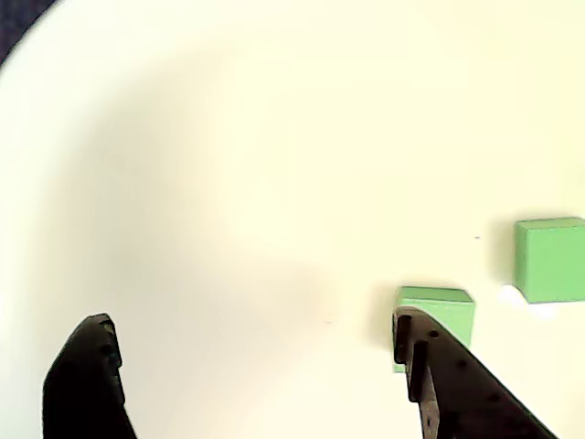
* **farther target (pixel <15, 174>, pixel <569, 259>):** Pixel <15, 174>
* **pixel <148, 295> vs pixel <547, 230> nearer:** Pixel <547, 230>
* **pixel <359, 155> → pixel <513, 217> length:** 0.056 meters
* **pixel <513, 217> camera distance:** 0.159 meters
